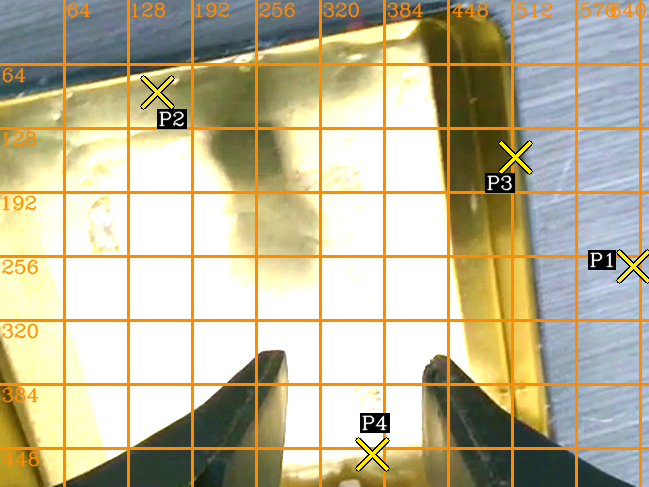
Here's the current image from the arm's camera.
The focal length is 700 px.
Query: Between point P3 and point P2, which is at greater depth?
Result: point P2
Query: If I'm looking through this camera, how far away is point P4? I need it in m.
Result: 0.242
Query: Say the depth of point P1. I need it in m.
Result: 0.231
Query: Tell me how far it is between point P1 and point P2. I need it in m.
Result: 0.166
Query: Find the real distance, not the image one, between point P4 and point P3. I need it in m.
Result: 0.118
